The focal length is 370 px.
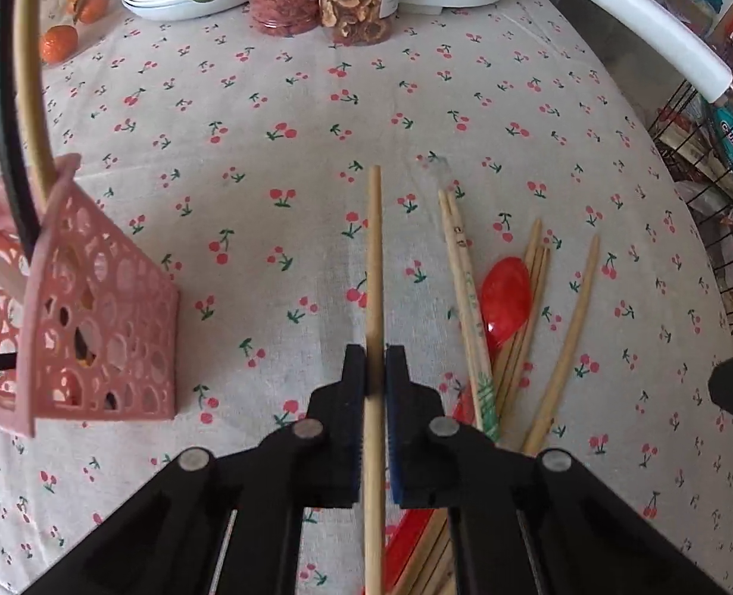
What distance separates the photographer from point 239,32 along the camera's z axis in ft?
0.717

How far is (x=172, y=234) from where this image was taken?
0.562 ft

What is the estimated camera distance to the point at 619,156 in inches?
8.36

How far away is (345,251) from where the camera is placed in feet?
0.582

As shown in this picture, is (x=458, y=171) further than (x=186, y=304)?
Yes

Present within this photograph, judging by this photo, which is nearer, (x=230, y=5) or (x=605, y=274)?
(x=605, y=274)

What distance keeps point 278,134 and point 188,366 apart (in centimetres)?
13.6

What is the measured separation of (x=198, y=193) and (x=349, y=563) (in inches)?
7.88

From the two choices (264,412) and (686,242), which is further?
(686,242)

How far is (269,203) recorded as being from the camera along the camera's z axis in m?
0.181

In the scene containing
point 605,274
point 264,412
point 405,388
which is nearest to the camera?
point 405,388

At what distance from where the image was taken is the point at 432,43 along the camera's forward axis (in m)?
0.229

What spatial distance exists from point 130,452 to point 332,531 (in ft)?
0.334

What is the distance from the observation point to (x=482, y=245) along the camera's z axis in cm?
18.4

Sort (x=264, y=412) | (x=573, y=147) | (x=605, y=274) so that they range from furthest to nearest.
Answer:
(x=573, y=147), (x=605, y=274), (x=264, y=412)

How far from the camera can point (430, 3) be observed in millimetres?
224

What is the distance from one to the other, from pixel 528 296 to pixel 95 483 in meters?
0.242

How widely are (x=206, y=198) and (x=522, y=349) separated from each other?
180 mm

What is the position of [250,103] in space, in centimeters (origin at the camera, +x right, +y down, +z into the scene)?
(-7.4, -11.9, 19.7)

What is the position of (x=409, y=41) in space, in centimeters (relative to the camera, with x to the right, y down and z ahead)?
(3.2, -19.3, 22.7)

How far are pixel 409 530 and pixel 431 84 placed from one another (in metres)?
0.260

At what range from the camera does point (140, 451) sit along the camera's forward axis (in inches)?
5.52

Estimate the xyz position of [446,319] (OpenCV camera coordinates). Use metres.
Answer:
(0.038, 0.011, 0.171)
